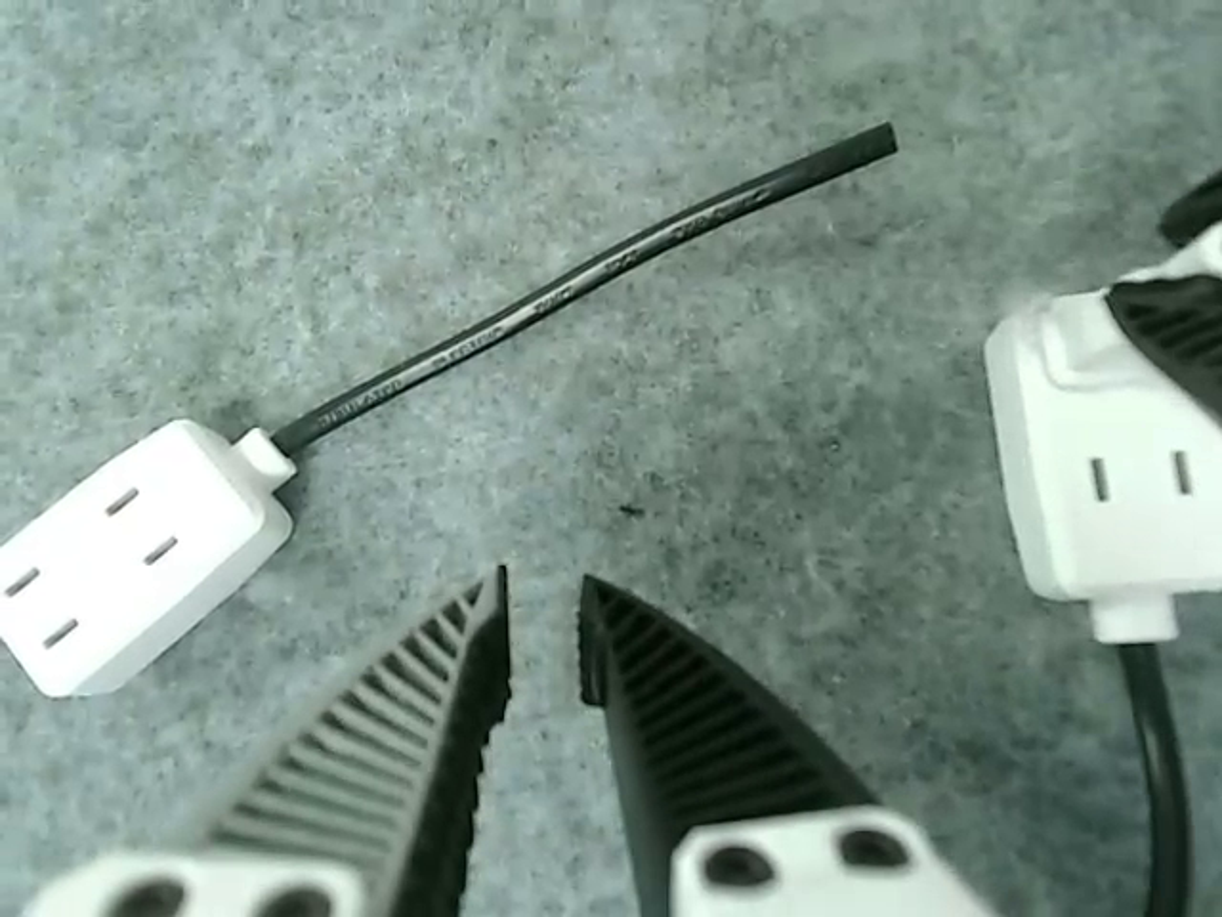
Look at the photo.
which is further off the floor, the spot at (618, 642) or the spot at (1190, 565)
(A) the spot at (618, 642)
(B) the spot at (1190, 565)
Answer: (A) the spot at (618, 642)
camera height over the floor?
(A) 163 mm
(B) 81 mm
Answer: (A) 163 mm
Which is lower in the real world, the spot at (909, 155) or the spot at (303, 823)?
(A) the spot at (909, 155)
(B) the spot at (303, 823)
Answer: (A) the spot at (909, 155)
